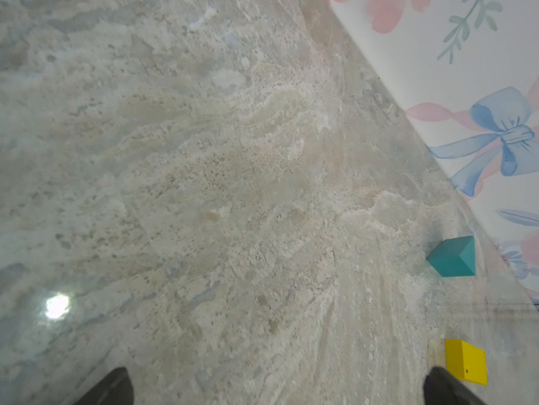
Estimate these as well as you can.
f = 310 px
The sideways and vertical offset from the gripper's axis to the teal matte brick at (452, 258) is 160 mm to the right and 82 mm down.
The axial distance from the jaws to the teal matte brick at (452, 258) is 171 mm.
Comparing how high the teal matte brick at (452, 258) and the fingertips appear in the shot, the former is higher.
